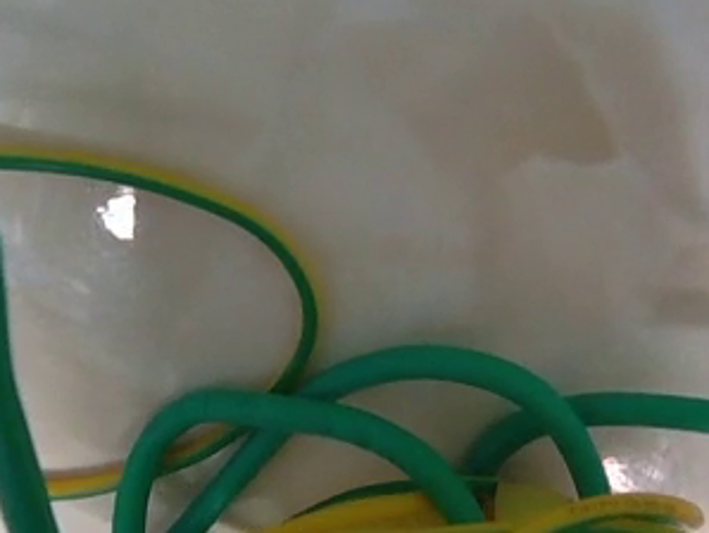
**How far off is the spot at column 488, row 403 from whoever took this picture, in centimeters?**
9.0cm

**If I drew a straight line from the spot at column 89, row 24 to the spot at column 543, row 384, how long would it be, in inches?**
2.0in

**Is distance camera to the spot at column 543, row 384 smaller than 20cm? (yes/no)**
yes

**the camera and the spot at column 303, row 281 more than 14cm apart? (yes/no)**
no

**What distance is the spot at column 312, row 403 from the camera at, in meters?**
0.088m

